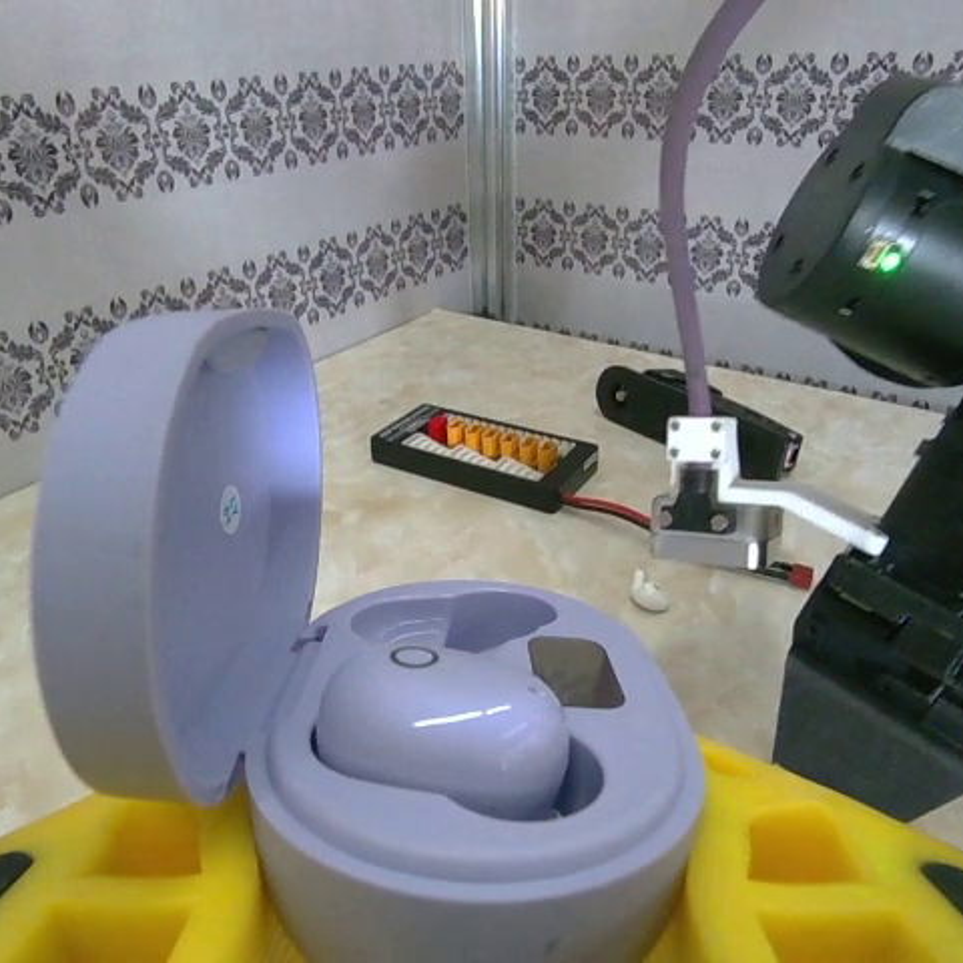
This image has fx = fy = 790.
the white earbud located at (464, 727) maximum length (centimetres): 2.1
